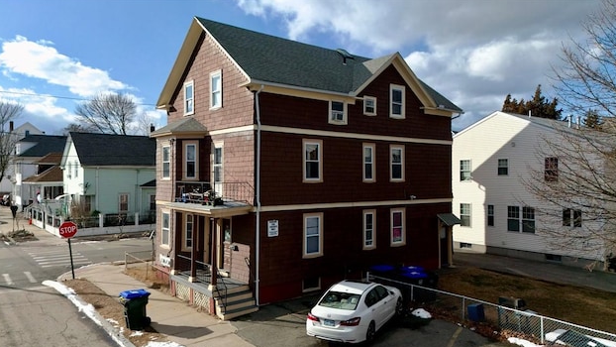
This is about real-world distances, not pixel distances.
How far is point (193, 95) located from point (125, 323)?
1077 cm

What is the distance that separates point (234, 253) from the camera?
55.2 feet

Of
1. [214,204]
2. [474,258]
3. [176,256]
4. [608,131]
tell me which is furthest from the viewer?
[474,258]

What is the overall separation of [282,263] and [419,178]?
952 centimetres

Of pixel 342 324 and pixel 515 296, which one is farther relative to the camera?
pixel 515 296

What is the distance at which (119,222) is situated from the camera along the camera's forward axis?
36.4 metres

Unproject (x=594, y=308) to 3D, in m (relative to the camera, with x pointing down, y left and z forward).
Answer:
(5.21, -11.05, 15.71)

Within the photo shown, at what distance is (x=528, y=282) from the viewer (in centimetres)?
1974

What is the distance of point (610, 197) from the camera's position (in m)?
11.8

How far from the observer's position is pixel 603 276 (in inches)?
867

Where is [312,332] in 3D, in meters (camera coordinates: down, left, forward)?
(4.64, -0.13, 11.91)

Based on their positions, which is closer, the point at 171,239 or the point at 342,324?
the point at 342,324

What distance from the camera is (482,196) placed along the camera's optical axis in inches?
1108

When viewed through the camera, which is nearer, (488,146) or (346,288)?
(346,288)

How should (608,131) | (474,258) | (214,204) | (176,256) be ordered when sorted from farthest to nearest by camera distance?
(474,258), (176,256), (214,204), (608,131)

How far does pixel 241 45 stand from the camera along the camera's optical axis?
1827 cm

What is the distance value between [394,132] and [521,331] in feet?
36.6

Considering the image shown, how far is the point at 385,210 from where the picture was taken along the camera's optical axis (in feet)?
67.0

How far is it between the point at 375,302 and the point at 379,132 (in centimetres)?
977

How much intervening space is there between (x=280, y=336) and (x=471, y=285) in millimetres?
10431

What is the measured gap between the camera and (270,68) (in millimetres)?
17139

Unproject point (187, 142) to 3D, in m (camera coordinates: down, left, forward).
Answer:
(-1.43, 5.52, 18.75)

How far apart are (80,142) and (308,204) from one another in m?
31.8
